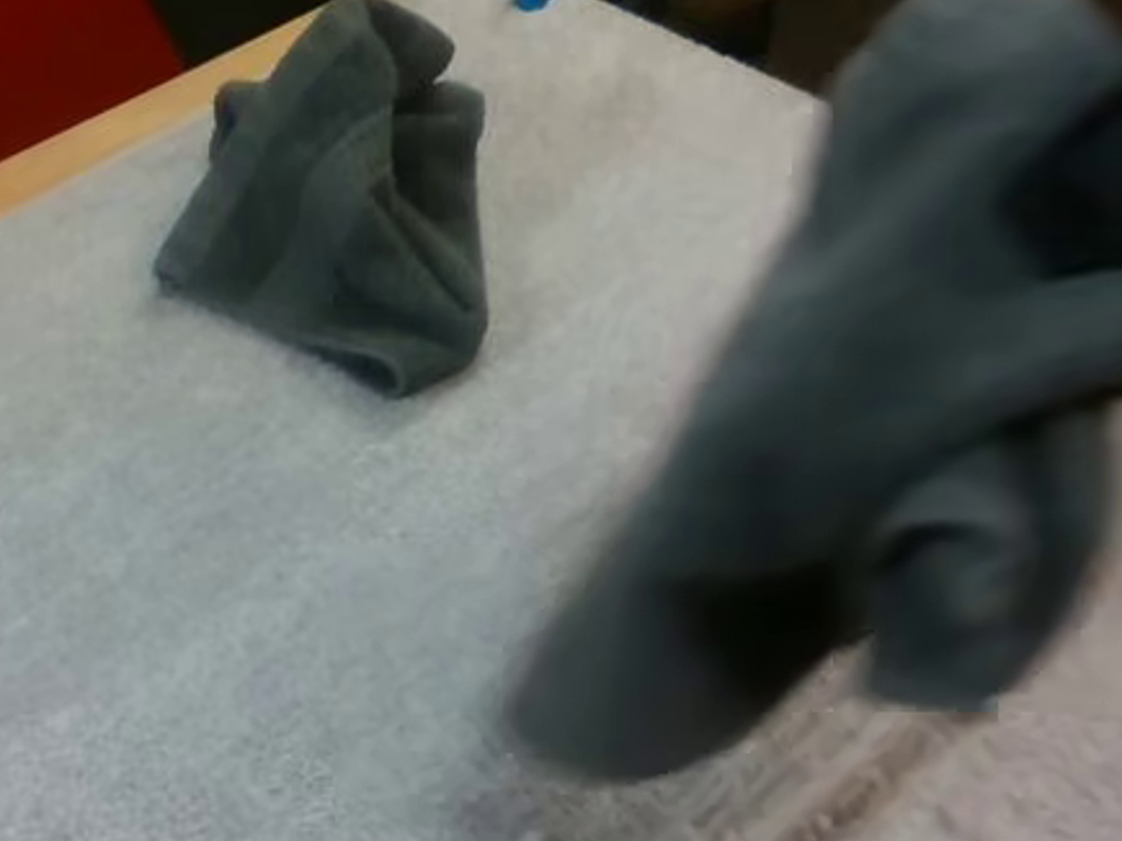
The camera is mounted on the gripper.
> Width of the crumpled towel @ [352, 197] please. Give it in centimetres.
roughly 11.1 centimetres
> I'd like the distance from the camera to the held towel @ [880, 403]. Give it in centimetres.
roughly 25.0 centimetres
